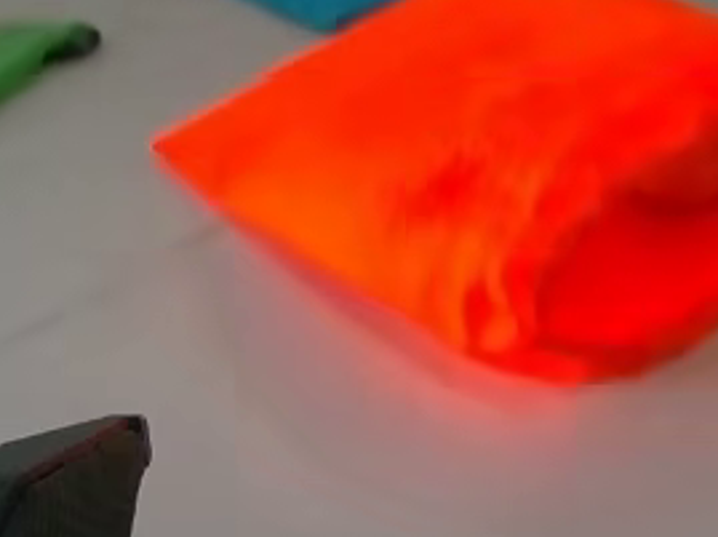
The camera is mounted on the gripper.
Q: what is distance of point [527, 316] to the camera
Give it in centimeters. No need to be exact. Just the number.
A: 19
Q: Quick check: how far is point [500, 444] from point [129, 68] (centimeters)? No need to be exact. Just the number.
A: 27
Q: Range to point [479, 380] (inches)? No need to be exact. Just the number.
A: 9
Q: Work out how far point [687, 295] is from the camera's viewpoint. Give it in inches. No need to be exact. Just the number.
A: 9
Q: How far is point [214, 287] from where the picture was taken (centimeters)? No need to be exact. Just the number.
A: 28
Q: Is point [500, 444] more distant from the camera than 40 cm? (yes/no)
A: no
